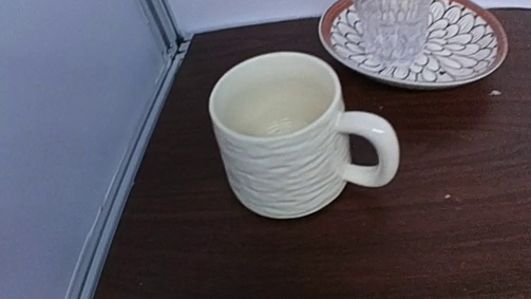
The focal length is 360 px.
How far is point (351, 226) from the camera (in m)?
0.245
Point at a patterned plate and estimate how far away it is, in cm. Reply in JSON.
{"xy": [467, 43], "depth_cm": 32.3}
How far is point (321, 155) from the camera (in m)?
0.221
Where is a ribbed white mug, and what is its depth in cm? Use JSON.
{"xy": [281, 123], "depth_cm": 28.6}
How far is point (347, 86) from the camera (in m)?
0.345
